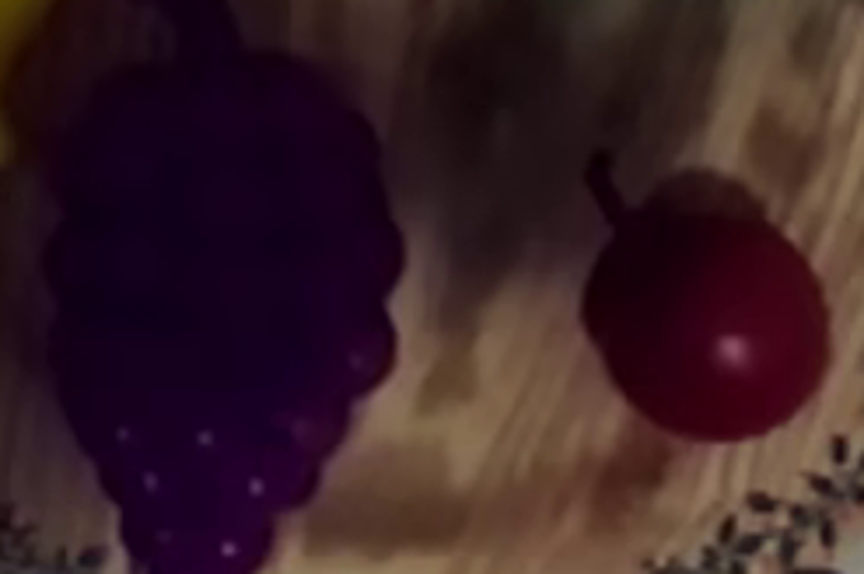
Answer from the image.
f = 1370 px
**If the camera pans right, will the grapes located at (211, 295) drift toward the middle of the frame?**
No.

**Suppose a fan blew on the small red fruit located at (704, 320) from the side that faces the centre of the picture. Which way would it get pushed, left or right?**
Right.

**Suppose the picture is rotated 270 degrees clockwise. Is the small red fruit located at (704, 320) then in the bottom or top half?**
Top.

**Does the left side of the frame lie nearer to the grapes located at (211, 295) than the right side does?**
Yes.

